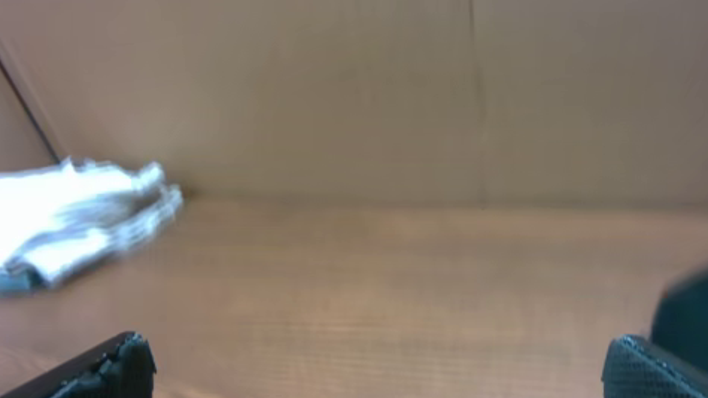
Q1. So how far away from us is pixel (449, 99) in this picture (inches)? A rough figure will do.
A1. 24 inches

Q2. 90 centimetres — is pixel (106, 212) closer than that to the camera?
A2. yes

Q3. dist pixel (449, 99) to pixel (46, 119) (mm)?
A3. 768 millimetres

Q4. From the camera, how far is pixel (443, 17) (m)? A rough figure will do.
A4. 0.55 metres

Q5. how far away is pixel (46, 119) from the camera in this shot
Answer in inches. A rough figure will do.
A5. 36 inches

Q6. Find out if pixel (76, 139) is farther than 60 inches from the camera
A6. no

